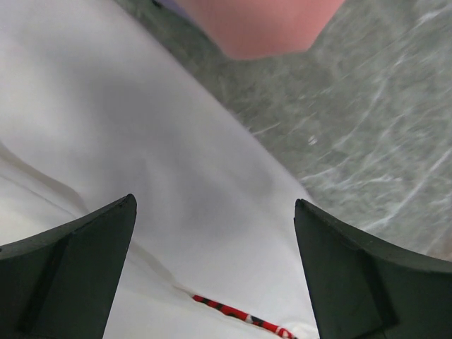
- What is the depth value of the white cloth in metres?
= 0.146
